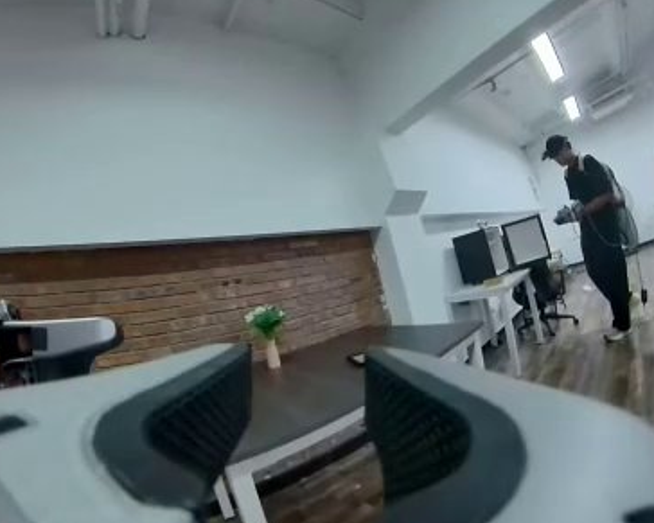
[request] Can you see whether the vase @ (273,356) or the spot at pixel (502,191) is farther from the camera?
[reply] The spot at pixel (502,191).
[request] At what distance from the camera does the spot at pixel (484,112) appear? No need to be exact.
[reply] About 3.6 m.
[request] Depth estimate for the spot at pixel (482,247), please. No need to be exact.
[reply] About 2.4 m.
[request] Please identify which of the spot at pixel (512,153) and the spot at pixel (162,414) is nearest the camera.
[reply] The spot at pixel (162,414).
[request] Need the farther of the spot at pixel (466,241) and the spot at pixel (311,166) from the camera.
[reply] The spot at pixel (466,241).
